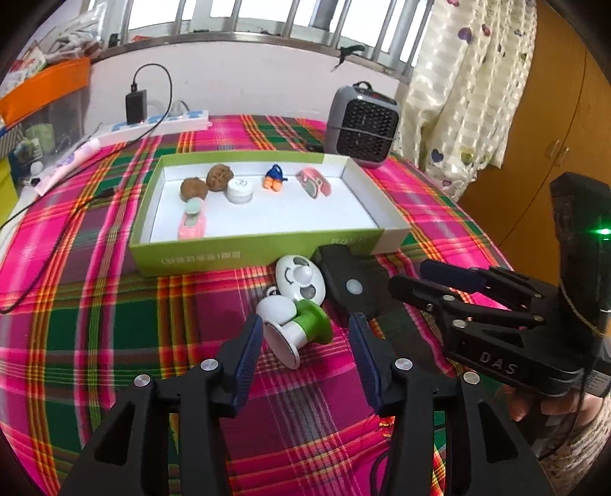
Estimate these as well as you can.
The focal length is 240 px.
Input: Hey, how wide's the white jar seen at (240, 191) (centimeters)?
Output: 3 cm.
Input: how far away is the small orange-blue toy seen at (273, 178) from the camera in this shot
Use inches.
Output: 10 in.
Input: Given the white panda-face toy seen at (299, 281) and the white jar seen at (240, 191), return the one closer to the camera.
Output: The white panda-face toy.
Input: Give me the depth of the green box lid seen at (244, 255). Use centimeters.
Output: 17 cm.
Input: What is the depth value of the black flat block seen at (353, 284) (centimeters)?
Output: 17 cm.
